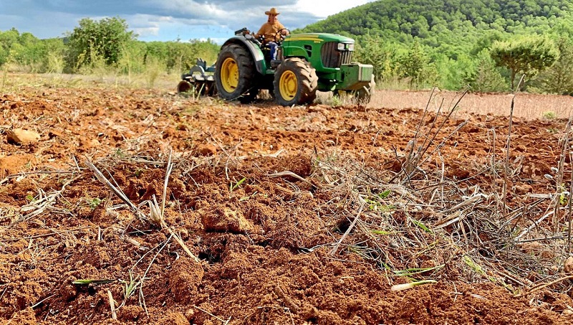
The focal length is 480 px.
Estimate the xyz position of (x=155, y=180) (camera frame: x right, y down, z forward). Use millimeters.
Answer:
(-882, 121, 3236)

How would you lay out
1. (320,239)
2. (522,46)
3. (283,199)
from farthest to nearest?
(522,46), (283,199), (320,239)

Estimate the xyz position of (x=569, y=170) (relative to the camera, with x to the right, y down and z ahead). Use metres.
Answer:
(2.82, 0.08, 4.78)

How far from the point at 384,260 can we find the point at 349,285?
1.07 feet

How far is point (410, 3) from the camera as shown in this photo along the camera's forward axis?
156 ft

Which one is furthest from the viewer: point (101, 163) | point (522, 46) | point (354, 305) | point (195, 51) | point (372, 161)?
point (195, 51)

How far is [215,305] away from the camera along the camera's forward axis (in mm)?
1941

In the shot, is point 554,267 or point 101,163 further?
point 101,163

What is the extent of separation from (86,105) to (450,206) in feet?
21.9

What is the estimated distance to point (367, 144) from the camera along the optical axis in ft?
18.5

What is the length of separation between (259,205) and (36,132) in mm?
3784

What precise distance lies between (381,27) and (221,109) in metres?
37.0

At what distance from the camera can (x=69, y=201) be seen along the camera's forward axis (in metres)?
3.16

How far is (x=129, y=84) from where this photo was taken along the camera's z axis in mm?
14242

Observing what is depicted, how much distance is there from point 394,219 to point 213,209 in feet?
3.26

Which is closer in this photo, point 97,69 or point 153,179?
point 153,179

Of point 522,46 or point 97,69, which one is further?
point 522,46

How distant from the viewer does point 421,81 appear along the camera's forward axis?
66.3 feet

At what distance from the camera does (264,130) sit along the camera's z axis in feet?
21.2

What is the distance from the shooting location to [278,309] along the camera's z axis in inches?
73.1

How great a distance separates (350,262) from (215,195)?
1098 mm

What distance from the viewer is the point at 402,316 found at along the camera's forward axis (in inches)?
71.7

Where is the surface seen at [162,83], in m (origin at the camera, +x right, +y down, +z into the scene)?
(-3.97, -2.53, 15.41)
